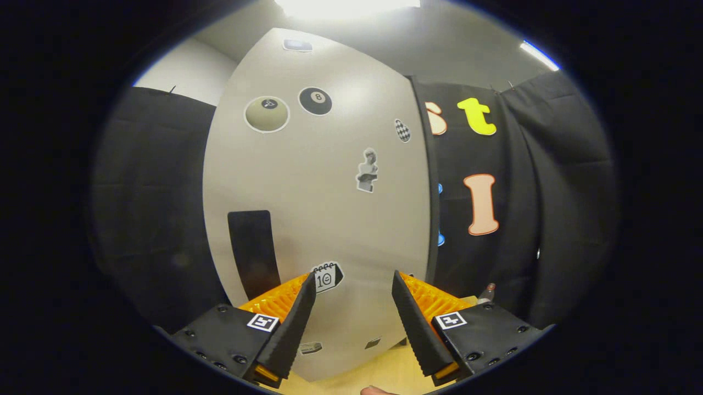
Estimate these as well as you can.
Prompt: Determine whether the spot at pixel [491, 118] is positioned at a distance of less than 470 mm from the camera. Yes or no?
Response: No

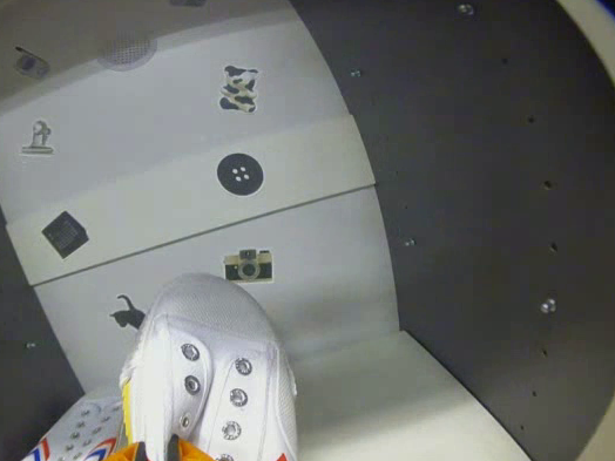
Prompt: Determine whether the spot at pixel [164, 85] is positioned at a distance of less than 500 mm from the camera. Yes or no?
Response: Yes

